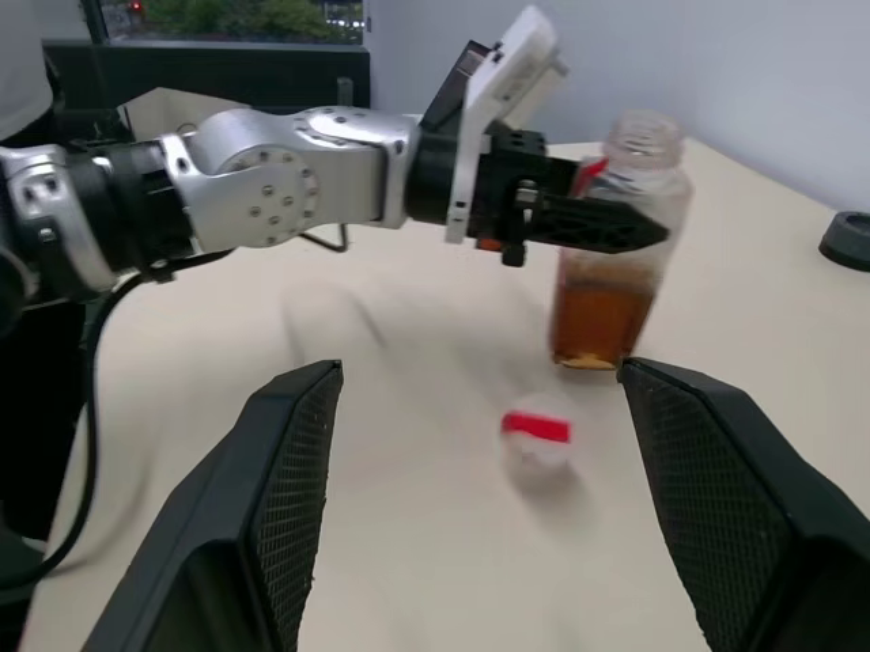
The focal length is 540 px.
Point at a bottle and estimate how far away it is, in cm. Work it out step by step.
Pixel: (605, 291)
Opposite edges: (570, 366), (671, 120)
Apparent size = √((671 − 570)² + (366 − 120)²) = 266 px
Physical size ≈ 16.6 cm
Distance = focal length × physical size / apparent size = 540 × 16.6 / 266 = 33.7 cm
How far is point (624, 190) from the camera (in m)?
0.280
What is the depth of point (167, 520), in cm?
6.0
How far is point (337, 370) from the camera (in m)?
0.100
